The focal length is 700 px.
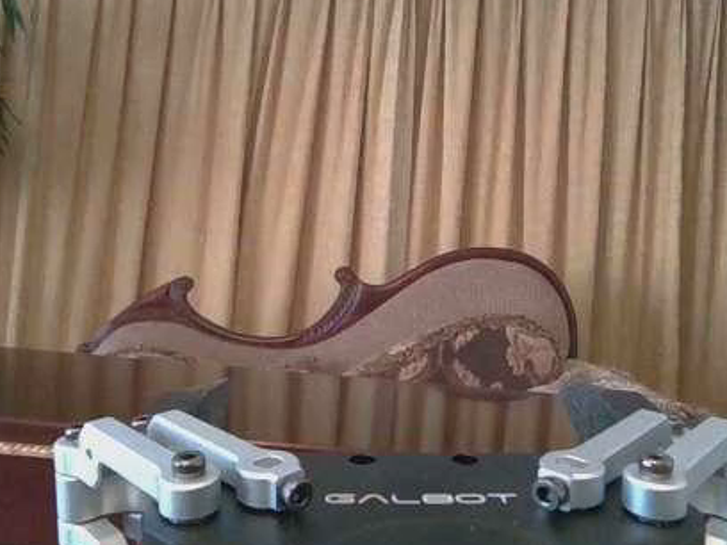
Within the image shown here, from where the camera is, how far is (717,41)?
9.773 ft

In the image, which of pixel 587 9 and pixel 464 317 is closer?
pixel 464 317

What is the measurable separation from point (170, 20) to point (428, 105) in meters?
1.181

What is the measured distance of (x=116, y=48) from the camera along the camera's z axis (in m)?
2.954

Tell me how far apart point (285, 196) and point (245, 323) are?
570mm

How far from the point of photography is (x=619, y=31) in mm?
2973

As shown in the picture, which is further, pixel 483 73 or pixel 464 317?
pixel 483 73

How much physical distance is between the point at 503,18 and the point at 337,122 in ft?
2.815

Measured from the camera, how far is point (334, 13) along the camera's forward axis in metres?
2.963

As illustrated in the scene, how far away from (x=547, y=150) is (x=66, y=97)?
2087 millimetres

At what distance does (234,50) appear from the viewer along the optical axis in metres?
2.937

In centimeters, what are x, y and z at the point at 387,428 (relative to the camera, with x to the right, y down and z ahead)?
(3.1, 20.1, 91.7)

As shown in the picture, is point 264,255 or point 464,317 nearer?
point 464,317

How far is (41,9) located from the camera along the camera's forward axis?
2.948 meters

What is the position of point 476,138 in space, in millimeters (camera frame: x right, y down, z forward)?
(491, -587, 3003)

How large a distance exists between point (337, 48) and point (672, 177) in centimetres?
153.4

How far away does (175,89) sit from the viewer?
296.8 centimetres

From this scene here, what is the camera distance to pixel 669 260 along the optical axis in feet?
9.663

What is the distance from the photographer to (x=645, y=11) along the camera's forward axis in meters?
2.966

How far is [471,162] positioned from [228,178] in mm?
1044

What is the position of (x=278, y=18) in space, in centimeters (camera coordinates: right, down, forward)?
(-36.8, -110.6, 296.8)
